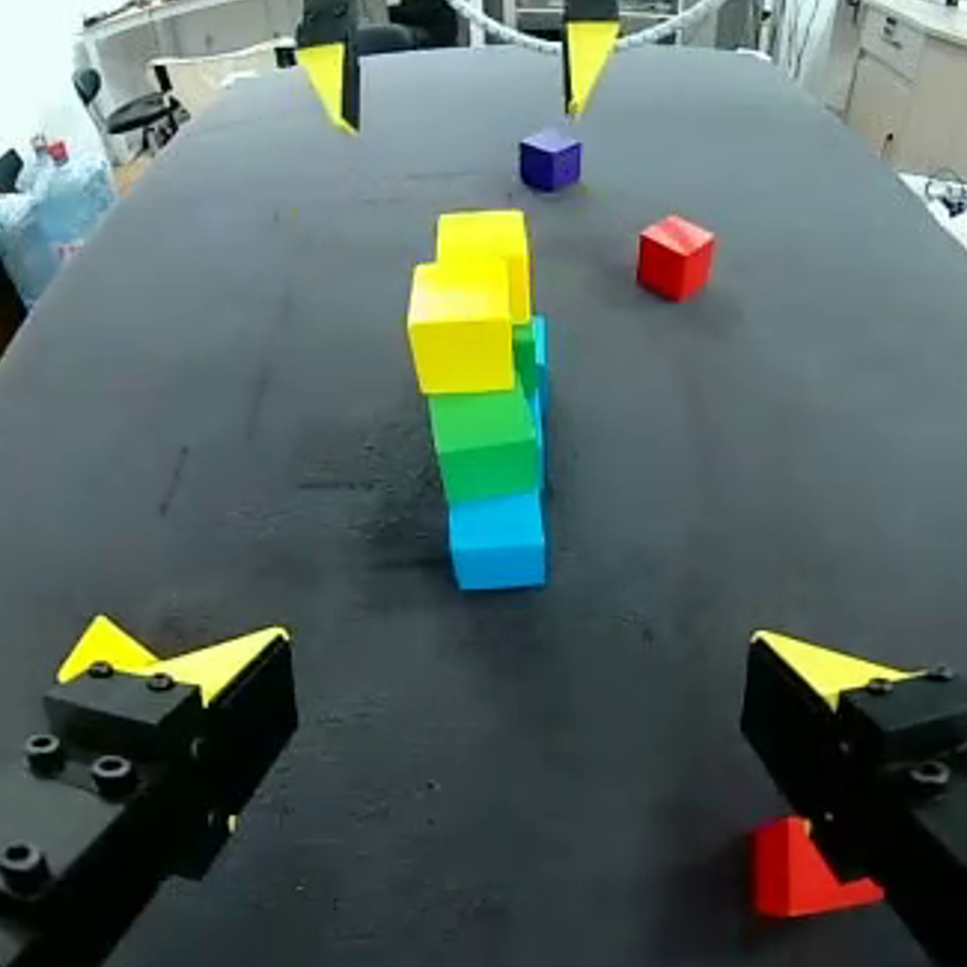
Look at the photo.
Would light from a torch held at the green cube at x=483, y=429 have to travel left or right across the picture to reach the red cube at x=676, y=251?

Right.

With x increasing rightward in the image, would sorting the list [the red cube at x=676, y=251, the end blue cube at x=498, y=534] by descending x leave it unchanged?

Yes.

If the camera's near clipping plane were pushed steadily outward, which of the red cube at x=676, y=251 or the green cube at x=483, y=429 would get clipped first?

The green cube.

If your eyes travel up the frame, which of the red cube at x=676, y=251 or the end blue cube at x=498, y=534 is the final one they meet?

The red cube.

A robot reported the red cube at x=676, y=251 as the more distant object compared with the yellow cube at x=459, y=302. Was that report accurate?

Yes.

